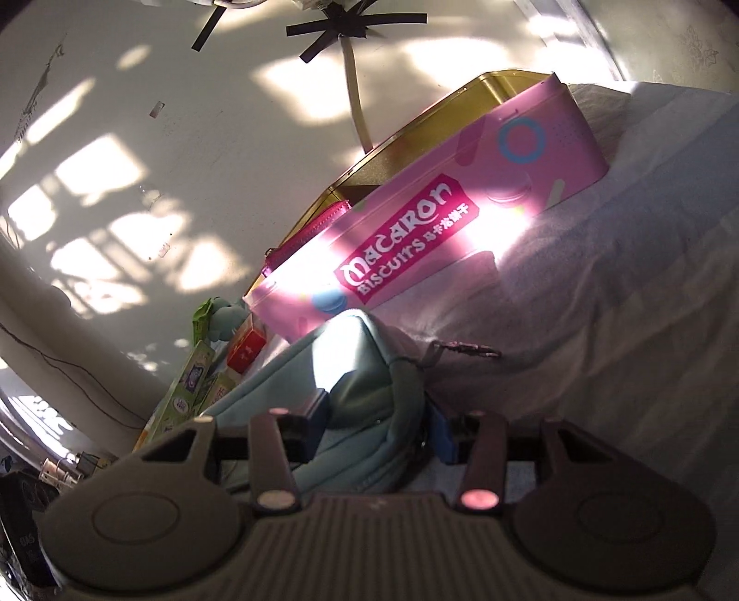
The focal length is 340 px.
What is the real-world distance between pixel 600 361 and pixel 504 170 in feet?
0.393

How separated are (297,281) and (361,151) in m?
0.324

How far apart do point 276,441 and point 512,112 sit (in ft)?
0.602

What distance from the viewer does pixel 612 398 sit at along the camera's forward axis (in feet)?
0.320

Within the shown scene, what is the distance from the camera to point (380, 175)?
0.480m

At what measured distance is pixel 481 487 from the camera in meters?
0.060

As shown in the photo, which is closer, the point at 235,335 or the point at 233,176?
the point at 235,335

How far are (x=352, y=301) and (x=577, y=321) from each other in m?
0.165

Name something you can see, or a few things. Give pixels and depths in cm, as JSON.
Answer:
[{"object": "pouch", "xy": [360, 370], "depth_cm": 14.1}]

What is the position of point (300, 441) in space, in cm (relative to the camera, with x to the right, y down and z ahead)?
(-2.4, 3.7, 9.8)

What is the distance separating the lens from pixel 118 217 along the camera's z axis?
49.1cm

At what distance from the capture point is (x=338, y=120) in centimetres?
44.9

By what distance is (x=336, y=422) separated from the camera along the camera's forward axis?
0.128 m

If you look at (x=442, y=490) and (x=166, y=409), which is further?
(x=166, y=409)

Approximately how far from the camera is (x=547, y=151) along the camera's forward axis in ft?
0.522

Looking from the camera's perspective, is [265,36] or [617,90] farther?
[265,36]

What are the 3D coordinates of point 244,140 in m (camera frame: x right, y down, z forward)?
(-0.207, -0.276, 0.452)

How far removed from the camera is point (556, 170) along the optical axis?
165 millimetres
